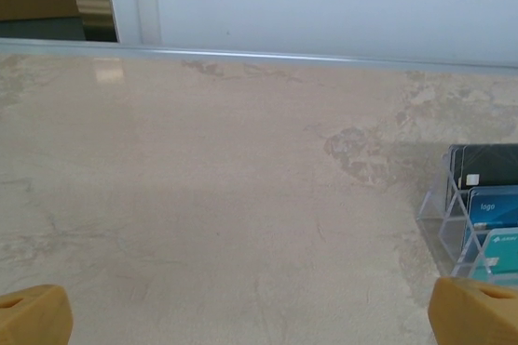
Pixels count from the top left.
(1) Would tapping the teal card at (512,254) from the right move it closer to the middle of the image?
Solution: Yes.
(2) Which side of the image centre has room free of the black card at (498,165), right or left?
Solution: Left.
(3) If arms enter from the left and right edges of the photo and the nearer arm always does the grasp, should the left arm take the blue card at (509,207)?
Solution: No.
